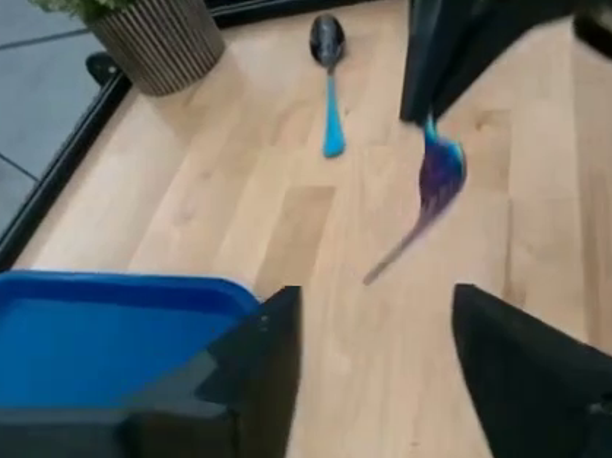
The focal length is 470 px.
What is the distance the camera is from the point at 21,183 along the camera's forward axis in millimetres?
2497

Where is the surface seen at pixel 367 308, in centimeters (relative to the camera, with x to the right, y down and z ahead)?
(4.5, 5.7, 33.8)

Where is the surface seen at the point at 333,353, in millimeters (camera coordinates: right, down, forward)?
(20, 87, 329)

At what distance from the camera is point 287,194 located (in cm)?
43.5

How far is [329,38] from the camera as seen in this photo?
20.46 inches

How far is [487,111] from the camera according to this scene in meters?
0.40

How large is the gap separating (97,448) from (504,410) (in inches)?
2.62

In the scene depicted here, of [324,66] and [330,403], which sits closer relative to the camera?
[330,403]

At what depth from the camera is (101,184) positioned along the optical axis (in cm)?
55.9

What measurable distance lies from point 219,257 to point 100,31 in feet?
1.06

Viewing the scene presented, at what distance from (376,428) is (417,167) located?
212 millimetres

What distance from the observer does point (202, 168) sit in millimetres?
506

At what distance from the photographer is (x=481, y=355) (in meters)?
0.09

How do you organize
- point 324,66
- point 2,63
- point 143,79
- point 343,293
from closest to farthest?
point 343,293 < point 324,66 < point 143,79 < point 2,63

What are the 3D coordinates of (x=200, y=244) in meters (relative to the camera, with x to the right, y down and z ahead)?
(-0.095, 0.014, 0.441)

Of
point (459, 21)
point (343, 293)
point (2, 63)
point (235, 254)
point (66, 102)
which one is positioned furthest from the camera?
point (2, 63)

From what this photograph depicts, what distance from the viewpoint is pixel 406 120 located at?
0.20m

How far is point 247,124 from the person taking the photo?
0.52m

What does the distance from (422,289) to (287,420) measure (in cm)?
25.8

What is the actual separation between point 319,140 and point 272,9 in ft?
0.89

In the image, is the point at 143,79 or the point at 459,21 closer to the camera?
the point at 459,21

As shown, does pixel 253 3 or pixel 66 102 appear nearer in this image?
pixel 253 3

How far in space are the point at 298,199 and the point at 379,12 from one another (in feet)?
0.92
